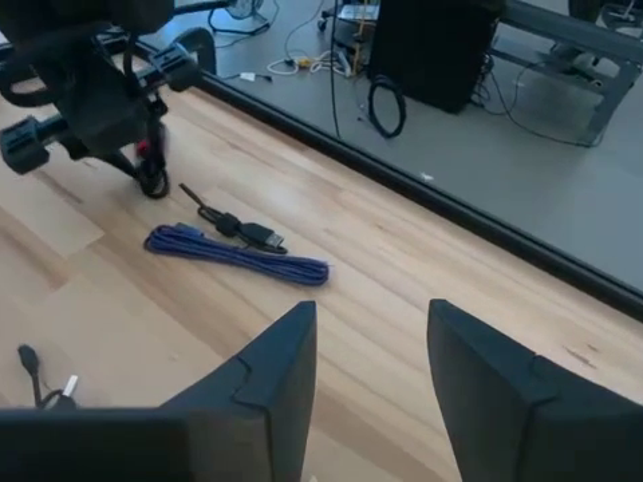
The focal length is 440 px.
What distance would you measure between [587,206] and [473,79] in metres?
0.89

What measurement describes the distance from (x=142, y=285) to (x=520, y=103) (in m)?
2.80

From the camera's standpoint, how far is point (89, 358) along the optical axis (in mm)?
319

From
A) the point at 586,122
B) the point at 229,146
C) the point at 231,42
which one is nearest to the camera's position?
the point at 229,146

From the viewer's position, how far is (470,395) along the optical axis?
0.263 ft

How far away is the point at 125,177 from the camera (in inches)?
18.24

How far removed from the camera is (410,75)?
2447 millimetres

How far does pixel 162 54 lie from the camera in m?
0.41

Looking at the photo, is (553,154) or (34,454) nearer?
(34,454)

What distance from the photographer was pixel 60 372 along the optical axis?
0.31 meters

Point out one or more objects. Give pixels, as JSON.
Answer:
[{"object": "small black cable", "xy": [232, 224]}]

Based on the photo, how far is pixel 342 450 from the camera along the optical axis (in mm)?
293

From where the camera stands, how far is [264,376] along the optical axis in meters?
0.07

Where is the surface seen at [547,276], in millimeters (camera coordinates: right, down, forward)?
(230, 36, 435)

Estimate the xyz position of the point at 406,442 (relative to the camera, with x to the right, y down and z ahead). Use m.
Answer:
(0.060, 0.141, 0.302)

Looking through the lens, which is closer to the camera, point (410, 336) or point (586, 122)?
point (410, 336)

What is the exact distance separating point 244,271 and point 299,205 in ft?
0.35

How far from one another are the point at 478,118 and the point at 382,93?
57.7 cm
